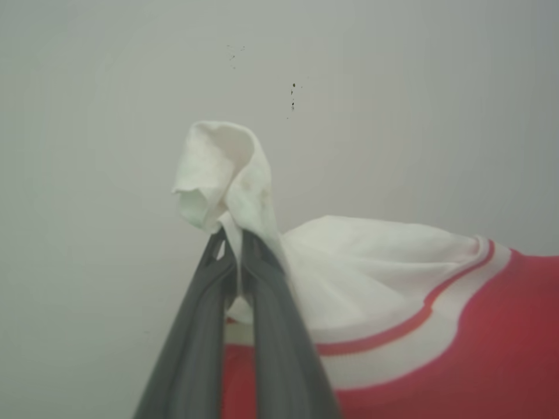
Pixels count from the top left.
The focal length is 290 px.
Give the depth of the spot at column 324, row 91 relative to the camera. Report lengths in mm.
428
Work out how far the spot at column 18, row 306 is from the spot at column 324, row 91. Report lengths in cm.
54.2
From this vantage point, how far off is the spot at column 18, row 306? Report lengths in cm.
36.6
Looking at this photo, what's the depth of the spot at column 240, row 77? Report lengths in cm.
39.2
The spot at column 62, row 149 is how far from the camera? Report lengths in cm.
36.3
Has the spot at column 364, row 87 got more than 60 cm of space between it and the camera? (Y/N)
N.
